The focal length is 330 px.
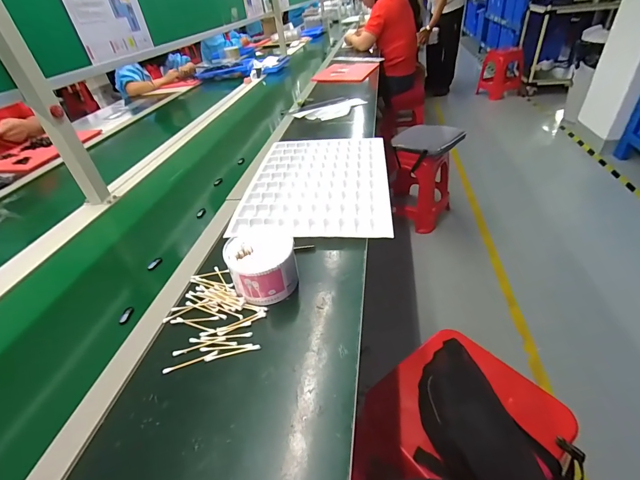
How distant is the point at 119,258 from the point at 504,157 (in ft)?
7.955

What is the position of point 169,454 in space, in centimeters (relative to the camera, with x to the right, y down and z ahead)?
(-16.4, 23.3, 36.1)

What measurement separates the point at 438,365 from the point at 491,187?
2.235 metres

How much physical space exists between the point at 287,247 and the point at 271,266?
0.045 m

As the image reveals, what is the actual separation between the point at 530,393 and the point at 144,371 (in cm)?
68.4

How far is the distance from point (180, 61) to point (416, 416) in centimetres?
243.9

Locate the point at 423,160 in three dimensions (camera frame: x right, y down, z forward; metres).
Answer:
(0.517, -0.398, 1.651)

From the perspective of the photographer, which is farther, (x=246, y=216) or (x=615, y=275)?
(x=615, y=275)

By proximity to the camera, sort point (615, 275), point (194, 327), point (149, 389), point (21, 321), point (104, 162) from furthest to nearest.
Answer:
point (104, 162)
point (615, 275)
point (21, 321)
point (194, 327)
point (149, 389)

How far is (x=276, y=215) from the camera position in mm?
694

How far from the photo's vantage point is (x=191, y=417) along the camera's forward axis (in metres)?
0.392

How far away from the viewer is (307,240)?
0.640m

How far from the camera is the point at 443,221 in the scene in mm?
1927

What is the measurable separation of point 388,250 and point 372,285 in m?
0.187

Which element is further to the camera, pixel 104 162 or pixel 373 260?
pixel 104 162

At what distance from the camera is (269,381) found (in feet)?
1.372

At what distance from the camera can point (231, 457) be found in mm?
358

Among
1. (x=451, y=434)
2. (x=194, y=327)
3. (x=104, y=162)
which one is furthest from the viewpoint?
(x=104, y=162)

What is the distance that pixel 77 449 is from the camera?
1.235ft

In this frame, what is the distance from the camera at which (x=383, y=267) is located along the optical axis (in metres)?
1.423

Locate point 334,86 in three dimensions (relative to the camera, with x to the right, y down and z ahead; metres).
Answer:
(0.073, -0.796, 1.713)

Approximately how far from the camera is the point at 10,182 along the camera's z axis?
3.334 ft

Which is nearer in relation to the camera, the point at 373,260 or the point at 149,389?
the point at 149,389
